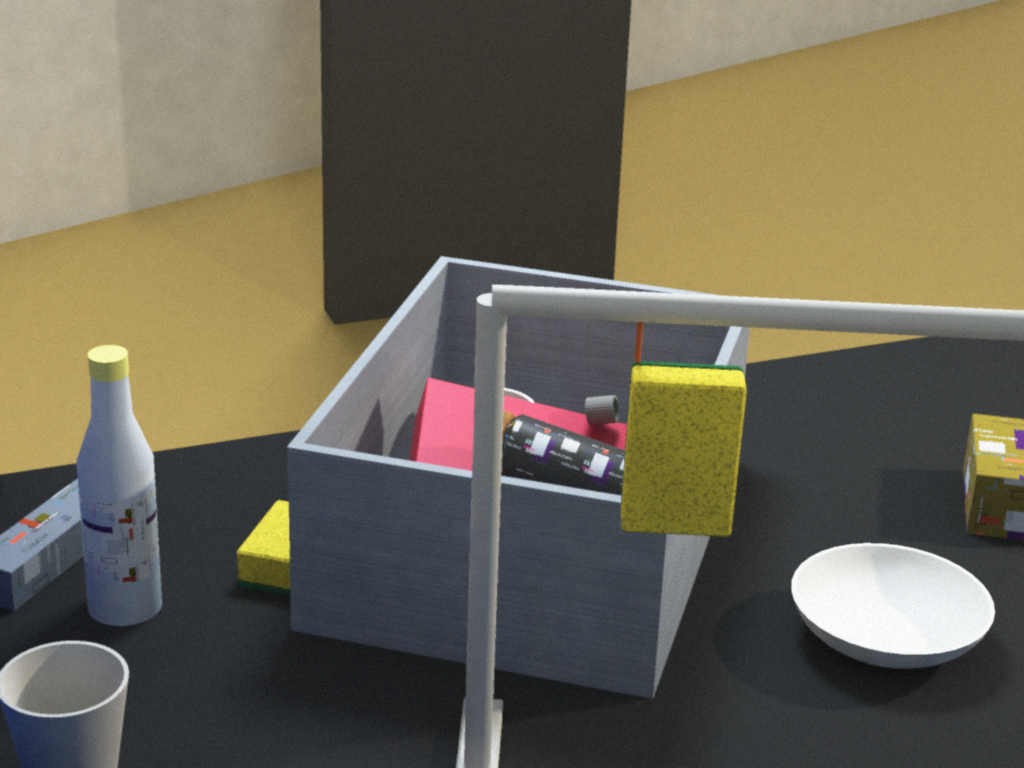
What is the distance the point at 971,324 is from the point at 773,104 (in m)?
4.060

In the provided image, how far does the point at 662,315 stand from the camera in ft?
3.920

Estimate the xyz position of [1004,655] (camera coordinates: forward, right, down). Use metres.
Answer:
(1.538, 0.401, 0.221)

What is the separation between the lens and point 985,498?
1689 millimetres

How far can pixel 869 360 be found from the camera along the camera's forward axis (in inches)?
79.71

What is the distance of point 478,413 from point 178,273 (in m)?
2.865

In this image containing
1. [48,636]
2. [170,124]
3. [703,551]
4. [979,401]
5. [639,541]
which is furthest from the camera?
[170,124]

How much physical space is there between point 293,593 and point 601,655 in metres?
0.255

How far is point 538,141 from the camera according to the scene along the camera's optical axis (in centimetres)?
378.7

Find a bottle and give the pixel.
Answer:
[117, 500]

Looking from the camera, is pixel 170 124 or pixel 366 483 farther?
pixel 170 124

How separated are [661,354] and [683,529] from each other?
55.1 centimetres

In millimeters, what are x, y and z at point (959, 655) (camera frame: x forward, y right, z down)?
(1490, 353, 214)

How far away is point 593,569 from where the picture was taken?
4.698ft

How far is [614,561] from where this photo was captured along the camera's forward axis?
56.06 inches

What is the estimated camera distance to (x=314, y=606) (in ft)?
4.982

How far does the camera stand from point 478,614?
1303 millimetres

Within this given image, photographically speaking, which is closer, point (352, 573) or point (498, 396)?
point (498, 396)

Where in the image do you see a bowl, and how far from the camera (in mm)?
[892,605], 1591 mm
